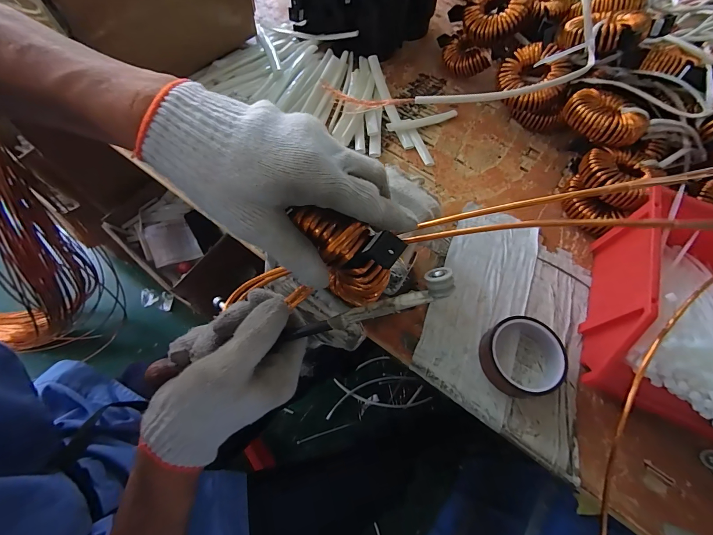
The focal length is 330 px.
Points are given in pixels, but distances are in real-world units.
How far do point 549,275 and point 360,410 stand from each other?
2.734 feet

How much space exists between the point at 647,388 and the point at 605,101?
43.0 cm

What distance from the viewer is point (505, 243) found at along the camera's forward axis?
49.2 centimetres

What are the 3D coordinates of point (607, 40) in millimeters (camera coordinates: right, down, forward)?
(381, -345, 500)

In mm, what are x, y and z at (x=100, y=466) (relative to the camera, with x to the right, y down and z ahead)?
(-297, 232, 383)

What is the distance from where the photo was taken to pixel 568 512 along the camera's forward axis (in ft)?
1.791

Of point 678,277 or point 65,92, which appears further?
point 678,277

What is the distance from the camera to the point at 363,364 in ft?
3.821

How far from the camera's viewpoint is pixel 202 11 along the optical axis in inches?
21.44

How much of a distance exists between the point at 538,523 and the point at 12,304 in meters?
1.849

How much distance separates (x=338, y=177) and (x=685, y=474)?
0.513m

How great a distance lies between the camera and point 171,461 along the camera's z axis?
0.224m

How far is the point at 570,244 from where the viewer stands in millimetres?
504

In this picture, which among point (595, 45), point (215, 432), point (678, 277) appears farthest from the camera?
point (595, 45)

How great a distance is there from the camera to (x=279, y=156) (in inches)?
7.42

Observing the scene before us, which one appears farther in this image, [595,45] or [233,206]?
[595,45]

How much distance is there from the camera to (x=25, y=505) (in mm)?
231

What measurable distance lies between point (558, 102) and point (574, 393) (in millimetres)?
503

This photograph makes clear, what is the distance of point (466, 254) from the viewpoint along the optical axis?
1.569 feet

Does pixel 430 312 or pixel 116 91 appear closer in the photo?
pixel 116 91

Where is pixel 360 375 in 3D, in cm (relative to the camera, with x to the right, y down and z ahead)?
(1.5, 37.7, 115.2)

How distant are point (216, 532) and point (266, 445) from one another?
0.660 meters

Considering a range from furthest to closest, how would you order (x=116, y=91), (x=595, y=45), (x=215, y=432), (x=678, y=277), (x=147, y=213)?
(x=147, y=213) → (x=595, y=45) → (x=678, y=277) → (x=215, y=432) → (x=116, y=91)
